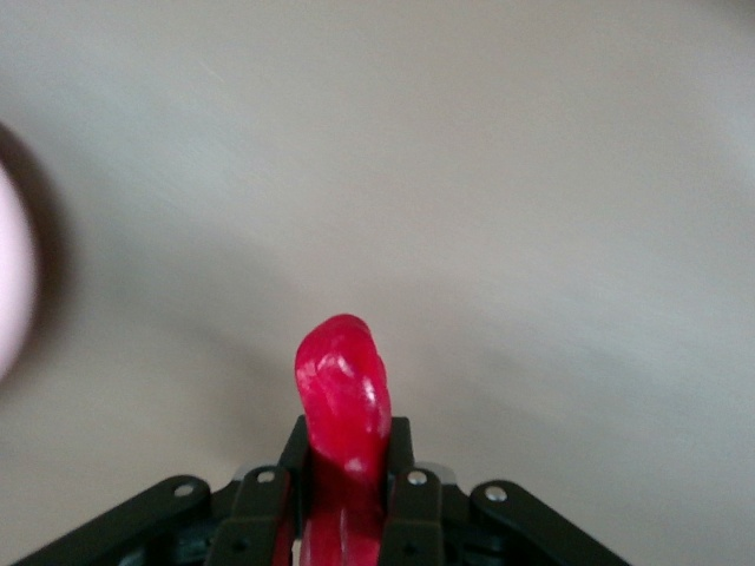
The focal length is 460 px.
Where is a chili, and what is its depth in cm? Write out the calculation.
Pixel: (342, 377)
Opposite edges: (309, 441), (388, 438)
Size in the image = sqrt((388 - 309)**2 + (441 - 438)**2) = 79 px
Actual size ~ 2.4 cm
Distance from the camera = focal length * actual size / size in the image = 460 * 2.4 / 79 = 14.0 cm
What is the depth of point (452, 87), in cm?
25.6
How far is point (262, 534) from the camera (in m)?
0.088
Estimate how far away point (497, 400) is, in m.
0.276
